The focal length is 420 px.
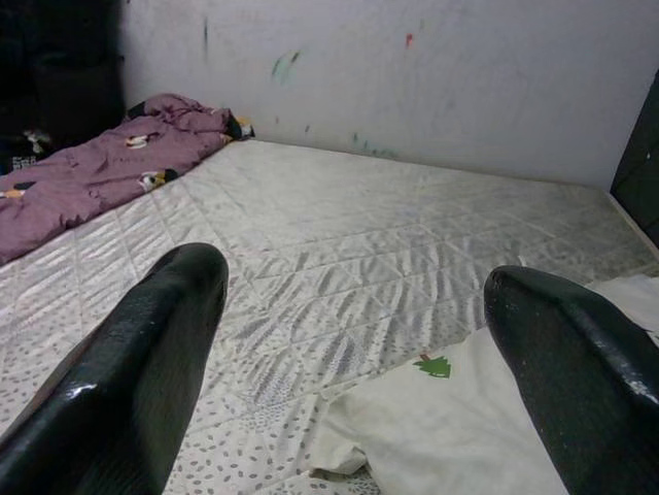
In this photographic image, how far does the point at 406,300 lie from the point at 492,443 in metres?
0.41

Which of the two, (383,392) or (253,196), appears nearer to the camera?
(383,392)

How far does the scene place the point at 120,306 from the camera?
0.07 meters

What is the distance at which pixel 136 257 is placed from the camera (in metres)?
0.86

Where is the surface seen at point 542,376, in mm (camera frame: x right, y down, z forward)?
(40, 25, 79)

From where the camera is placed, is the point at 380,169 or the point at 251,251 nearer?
the point at 251,251

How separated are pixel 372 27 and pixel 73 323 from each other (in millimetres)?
1193

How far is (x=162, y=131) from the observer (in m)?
1.47

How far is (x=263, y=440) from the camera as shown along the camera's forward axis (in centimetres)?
51.3

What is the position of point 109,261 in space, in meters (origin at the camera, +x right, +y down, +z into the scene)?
(-0.444, 0.034, 0.840)

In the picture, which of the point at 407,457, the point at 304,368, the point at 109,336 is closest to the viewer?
the point at 109,336

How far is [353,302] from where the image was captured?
76.1cm

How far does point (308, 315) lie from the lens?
72.5cm

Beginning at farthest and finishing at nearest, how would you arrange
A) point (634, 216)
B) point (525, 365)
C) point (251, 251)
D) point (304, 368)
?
1. point (634, 216)
2. point (251, 251)
3. point (304, 368)
4. point (525, 365)

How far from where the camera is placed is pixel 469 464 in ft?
1.21

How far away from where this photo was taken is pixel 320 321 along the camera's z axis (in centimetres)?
71.1

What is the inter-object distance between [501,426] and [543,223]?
2.794 feet

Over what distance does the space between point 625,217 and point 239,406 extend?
3.751ft

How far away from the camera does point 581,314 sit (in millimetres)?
70

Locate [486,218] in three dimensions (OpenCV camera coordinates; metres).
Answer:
(0.415, -0.071, 1.107)

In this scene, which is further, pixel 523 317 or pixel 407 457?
pixel 407 457

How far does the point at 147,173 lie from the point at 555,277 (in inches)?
49.15

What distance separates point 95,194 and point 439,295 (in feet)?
2.86
